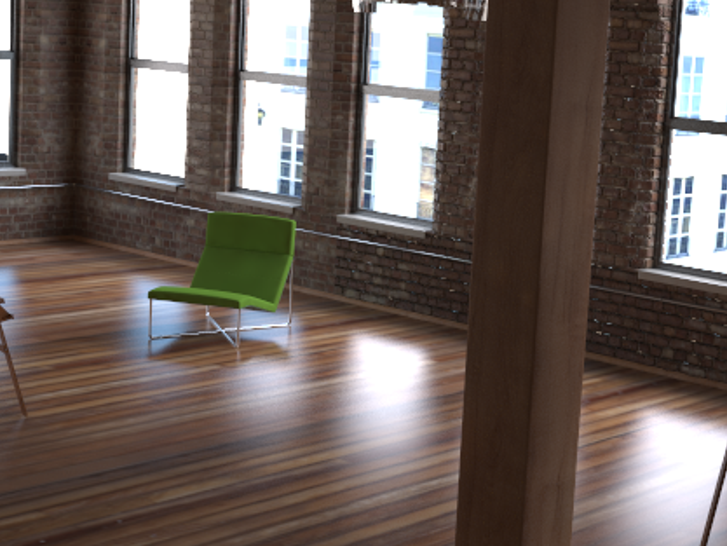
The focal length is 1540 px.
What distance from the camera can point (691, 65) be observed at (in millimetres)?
10249

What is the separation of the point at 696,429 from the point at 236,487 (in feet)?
9.57

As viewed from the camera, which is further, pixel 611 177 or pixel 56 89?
pixel 56 89

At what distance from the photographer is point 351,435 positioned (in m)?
8.63

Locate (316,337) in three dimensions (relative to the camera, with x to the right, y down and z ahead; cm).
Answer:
(-32, 46, 1111)

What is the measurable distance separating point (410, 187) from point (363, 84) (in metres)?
0.95

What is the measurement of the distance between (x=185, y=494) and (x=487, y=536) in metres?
2.59

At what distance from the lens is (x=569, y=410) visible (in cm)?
524

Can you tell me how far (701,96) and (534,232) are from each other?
5596 mm

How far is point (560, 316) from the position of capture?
5.12 metres

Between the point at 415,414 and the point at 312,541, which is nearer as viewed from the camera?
the point at 312,541

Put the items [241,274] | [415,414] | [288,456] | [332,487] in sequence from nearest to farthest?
1. [332,487]
2. [288,456]
3. [415,414]
4. [241,274]

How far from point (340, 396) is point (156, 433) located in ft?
4.45

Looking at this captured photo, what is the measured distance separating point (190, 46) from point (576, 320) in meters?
8.94

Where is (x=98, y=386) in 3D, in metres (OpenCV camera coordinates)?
(-1.57, 0.67, 9.50)

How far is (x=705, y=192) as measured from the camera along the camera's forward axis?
33.6 feet

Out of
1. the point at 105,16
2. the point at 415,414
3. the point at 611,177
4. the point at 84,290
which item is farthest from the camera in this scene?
the point at 105,16

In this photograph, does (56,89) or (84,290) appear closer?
(84,290)

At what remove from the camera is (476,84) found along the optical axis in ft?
37.3

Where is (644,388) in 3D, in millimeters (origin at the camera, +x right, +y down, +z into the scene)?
(1835, 755, 9993)

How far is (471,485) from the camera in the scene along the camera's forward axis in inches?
208

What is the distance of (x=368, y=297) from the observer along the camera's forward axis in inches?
485

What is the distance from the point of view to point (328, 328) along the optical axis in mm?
11428
